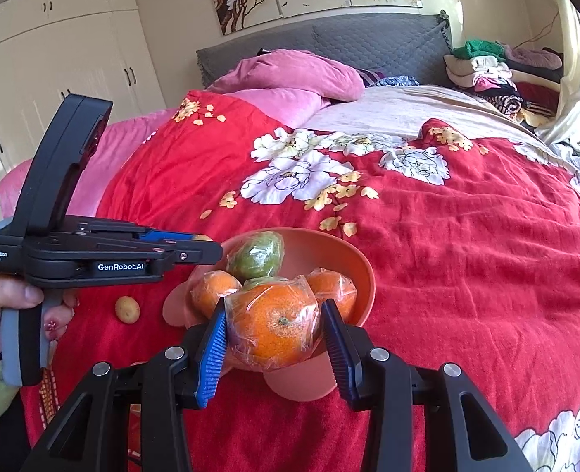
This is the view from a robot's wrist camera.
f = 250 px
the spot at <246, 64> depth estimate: 32.8 inches
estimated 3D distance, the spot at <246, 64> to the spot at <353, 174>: 33.0 inches
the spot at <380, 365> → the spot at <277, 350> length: 1.8 inches
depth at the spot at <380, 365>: 2.7 inches
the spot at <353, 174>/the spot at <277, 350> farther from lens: the spot at <353, 174>
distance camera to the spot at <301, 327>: 4.1 inches
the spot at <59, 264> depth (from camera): 3.2 inches
